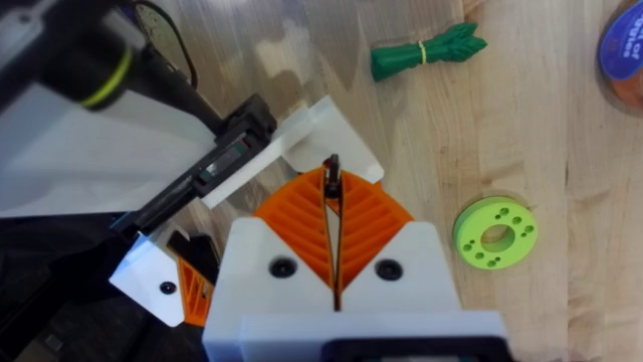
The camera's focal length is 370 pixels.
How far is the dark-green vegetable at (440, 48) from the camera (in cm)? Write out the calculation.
Real size ≈ 9.8 cm
Edge pixels: (371, 69), (479, 37)
Size in the image = sqrt((479 - 371)^2 + (69 - 37)^2) = 113 px
Depth = focal length * real size / size in the image = 370 * 9.8 / 113 = 32.1 cm
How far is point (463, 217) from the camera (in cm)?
41.4
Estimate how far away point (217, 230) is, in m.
0.437
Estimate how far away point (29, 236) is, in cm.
106.9
